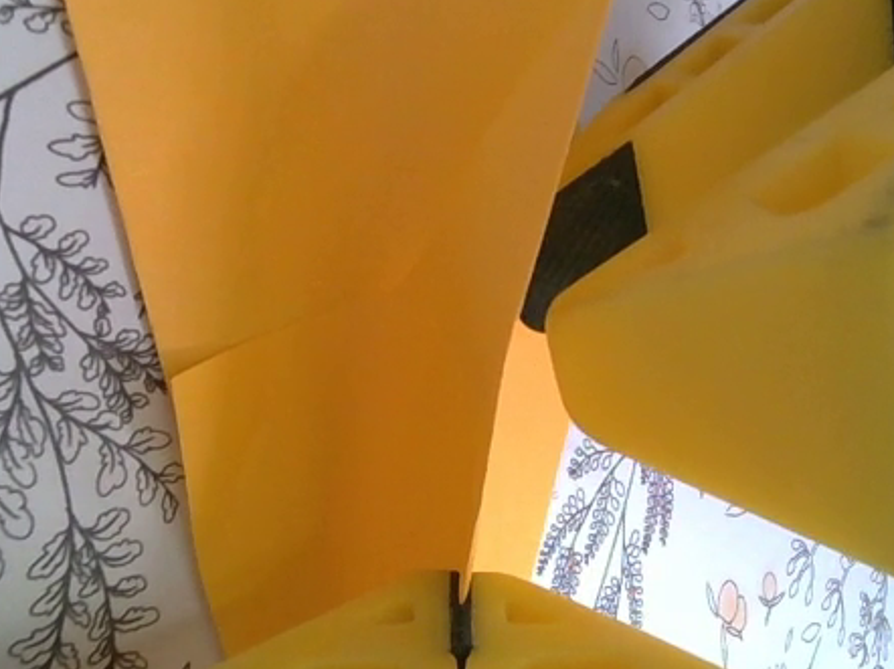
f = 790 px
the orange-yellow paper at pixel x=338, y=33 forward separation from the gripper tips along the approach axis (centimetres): 4.7
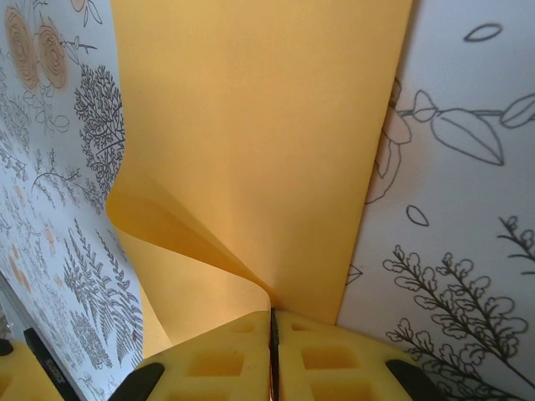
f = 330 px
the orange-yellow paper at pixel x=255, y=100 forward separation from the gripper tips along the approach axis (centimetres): 0.8
